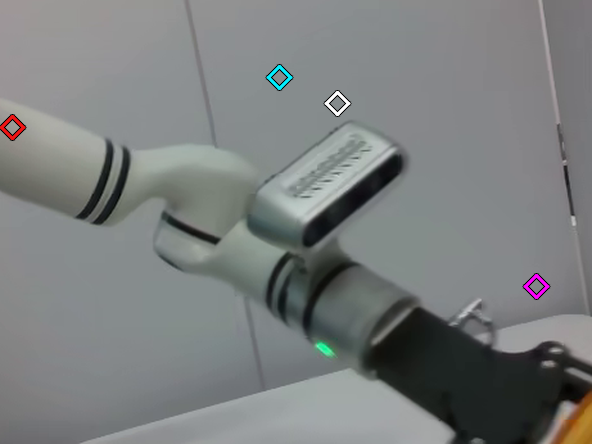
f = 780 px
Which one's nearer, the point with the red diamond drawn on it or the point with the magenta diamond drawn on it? point with the red diamond drawn on it
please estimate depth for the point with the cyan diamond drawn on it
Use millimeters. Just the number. 876
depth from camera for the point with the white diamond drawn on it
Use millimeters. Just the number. 895
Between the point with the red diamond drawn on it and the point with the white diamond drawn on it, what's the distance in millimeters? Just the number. 474
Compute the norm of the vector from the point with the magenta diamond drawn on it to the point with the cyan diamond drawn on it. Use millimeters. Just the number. 412
